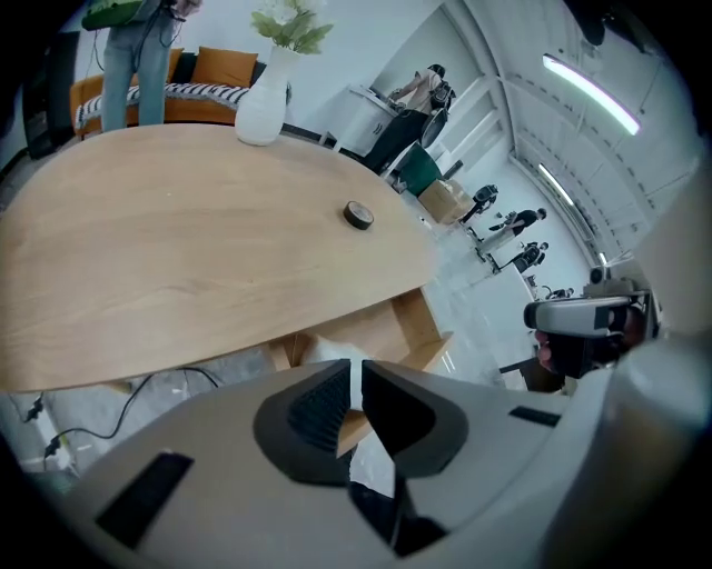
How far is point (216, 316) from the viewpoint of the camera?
0.12 metres

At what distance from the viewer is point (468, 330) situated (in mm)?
1295

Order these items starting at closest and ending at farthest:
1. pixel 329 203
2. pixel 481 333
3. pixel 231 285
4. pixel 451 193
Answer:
pixel 231 285
pixel 329 203
pixel 481 333
pixel 451 193

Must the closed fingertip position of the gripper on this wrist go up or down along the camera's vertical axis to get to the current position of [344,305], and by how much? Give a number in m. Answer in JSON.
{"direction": "up", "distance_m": 0.027}

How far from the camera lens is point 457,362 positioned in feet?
3.31

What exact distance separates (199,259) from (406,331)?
407mm

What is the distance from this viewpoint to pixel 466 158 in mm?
3094

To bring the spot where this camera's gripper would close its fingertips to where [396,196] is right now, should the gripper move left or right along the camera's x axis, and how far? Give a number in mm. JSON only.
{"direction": "right", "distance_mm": 131}

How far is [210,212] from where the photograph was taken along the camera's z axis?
154 millimetres

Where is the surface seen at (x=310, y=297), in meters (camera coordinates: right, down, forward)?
(-0.047, 0.016, 0.176)

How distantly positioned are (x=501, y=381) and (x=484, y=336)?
521 mm

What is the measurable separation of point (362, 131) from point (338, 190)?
71.93 inches

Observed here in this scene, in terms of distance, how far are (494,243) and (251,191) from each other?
442.3 cm

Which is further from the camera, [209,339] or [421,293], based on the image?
[421,293]

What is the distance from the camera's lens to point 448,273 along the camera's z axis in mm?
1633

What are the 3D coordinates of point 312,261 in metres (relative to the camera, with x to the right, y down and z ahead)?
(-0.053, -0.025, 0.201)

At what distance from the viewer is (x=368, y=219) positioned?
0.29 meters

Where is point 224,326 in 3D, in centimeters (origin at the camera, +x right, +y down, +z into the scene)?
(-10.9, 3.7, 11.7)

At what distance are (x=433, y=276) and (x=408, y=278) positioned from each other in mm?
98

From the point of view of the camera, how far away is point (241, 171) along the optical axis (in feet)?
0.70

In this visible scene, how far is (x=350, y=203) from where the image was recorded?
0.945 ft

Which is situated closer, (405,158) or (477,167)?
(405,158)

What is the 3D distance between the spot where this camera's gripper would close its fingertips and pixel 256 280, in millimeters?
126

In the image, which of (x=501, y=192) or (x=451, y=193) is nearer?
(x=451, y=193)

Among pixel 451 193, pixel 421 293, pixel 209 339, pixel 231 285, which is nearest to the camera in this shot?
pixel 209 339

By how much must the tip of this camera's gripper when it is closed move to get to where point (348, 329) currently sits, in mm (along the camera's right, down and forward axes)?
(-20, 36, 200)

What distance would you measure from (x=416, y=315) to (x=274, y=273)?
340 mm
